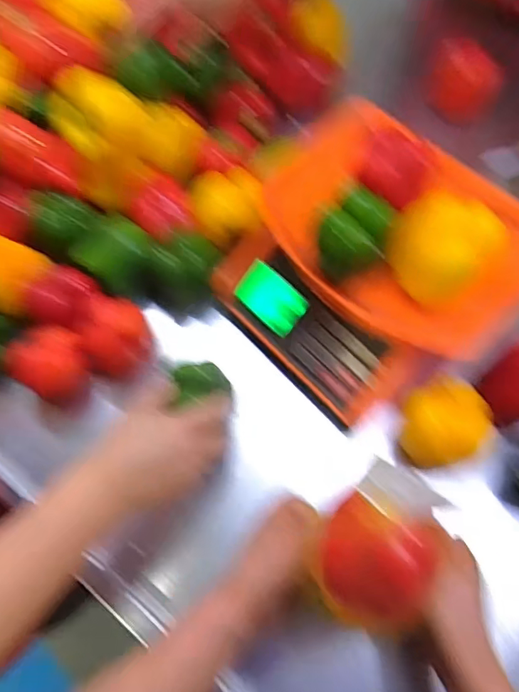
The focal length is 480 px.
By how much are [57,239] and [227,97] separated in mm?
318

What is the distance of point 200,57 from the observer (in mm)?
640

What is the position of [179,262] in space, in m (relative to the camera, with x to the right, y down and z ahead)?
(-0.095, -0.099, 0.577)

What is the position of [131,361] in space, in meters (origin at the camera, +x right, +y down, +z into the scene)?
(-0.150, 0.018, 0.568)

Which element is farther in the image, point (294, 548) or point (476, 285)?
point (476, 285)

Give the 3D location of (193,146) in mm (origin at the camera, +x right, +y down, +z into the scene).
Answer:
(-92, -276, 670)

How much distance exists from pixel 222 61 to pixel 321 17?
0.202m

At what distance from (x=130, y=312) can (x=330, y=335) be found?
23.1cm

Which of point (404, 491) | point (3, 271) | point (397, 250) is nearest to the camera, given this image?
point (404, 491)

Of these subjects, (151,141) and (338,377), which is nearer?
(338,377)

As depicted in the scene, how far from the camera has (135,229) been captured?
615mm

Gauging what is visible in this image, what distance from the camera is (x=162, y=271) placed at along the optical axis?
57.4 centimetres

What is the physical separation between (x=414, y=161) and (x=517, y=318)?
203 millimetres

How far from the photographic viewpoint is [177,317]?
63.9 centimetres

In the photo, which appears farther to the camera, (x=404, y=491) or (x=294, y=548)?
(x=294, y=548)

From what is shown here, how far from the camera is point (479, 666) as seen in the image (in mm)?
365

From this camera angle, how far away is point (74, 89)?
0.549 metres

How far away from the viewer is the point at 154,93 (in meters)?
0.630

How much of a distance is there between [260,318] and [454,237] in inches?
9.00

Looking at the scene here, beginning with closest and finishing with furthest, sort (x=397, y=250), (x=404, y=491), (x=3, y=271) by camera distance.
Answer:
1. (x=404, y=491)
2. (x=397, y=250)
3. (x=3, y=271)

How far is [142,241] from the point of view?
1.995ft

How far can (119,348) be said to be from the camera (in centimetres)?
55.7

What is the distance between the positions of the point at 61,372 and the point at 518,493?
0.514m
